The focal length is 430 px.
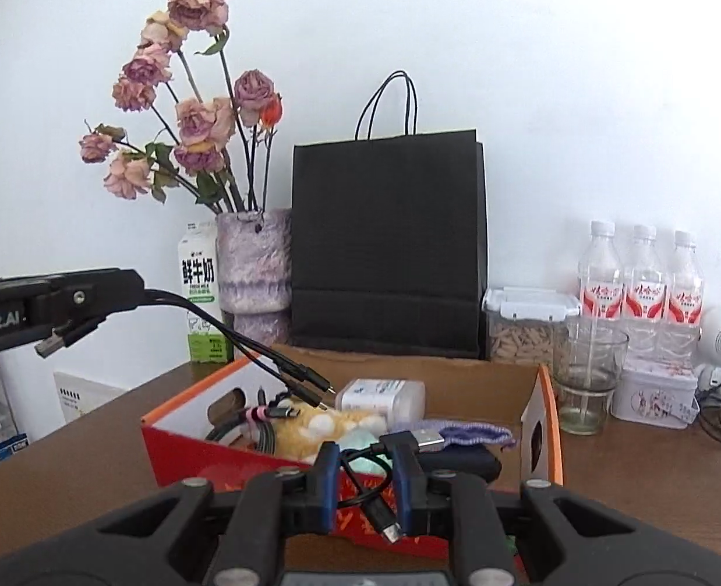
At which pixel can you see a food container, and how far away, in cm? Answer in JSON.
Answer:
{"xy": [528, 324], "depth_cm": 47.5}

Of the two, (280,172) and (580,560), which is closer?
(580,560)

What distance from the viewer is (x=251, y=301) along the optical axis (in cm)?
59.9

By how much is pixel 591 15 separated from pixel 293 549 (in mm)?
728

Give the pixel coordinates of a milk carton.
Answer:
(202, 303)

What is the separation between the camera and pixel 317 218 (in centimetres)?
56.0

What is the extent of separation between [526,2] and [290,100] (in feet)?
1.315

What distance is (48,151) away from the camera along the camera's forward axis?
0.941 meters

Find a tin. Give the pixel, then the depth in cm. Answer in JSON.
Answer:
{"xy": [653, 396], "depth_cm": 40.2}

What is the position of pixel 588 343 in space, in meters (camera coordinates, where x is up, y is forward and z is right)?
(-0.046, 0.393, 0.230)

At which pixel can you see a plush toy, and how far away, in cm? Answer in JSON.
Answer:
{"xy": [318, 429], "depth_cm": 32.6}

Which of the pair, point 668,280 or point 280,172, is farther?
point 280,172

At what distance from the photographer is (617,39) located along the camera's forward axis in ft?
1.504

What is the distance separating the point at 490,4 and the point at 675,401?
0.585m

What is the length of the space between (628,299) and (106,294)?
1.805 ft

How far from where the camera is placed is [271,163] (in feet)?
2.256

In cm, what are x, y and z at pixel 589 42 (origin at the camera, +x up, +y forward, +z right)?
(36.8, 47.6, 31.6)

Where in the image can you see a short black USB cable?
[377, 504]

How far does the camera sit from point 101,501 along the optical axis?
305 mm

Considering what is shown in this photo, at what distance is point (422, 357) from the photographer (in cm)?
45.9

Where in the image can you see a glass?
(589, 379)

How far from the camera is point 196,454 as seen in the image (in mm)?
296

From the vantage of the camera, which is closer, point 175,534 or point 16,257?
point 175,534
